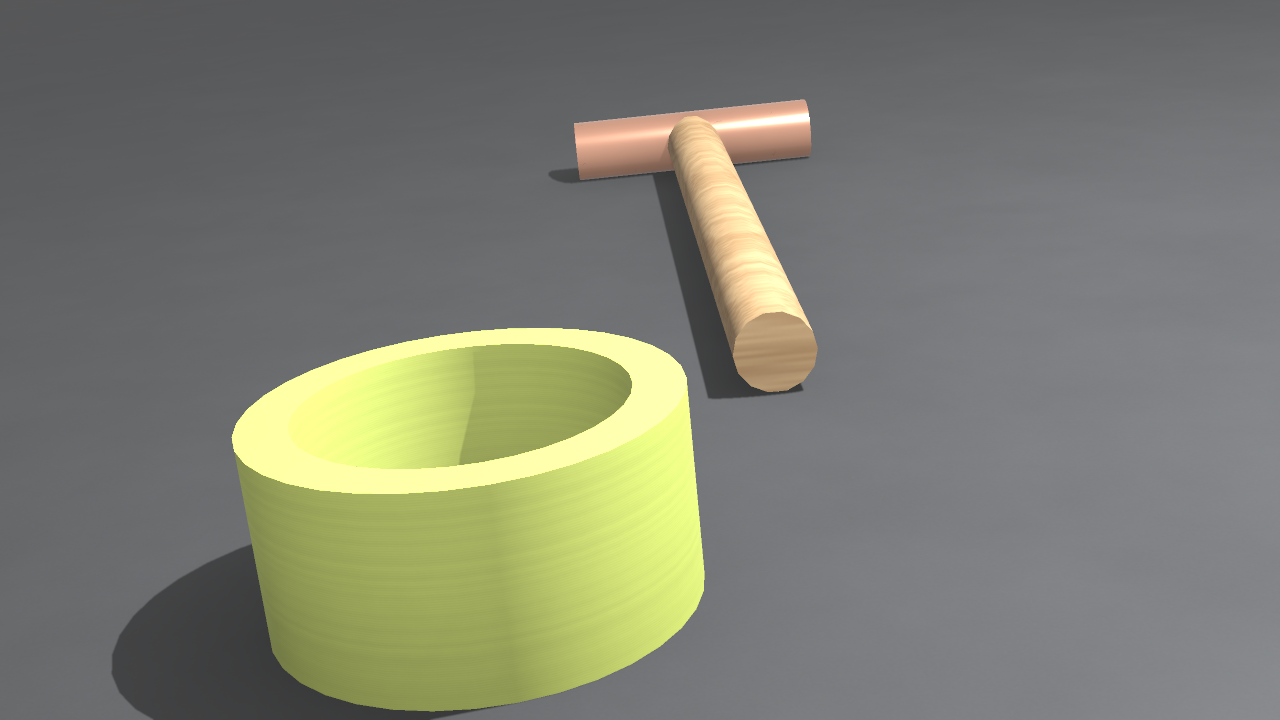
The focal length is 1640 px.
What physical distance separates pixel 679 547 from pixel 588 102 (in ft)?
2.159

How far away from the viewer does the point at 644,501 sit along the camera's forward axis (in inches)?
13.20

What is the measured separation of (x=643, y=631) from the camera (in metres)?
0.342

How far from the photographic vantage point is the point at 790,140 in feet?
2.517

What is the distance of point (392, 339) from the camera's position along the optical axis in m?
0.569

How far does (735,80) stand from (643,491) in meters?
0.697

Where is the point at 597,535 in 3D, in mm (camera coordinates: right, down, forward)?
(-9, 35, 328)

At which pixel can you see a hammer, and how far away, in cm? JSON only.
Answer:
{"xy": [723, 218], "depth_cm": 58.3}

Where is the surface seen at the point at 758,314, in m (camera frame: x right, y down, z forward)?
(0.034, -0.013, 0.475)

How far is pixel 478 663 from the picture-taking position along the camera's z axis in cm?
32.6

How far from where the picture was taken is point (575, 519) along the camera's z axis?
32.4 cm

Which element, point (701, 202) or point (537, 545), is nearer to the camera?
point (537, 545)

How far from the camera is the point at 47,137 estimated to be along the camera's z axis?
41.19 inches

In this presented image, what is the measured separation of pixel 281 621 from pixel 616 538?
0.075 meters

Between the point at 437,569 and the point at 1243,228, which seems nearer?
the point at 437,569

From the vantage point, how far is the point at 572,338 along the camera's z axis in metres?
0.395

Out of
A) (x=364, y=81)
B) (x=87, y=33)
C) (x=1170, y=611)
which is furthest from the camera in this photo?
(x=87, y=33)

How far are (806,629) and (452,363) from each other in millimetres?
111
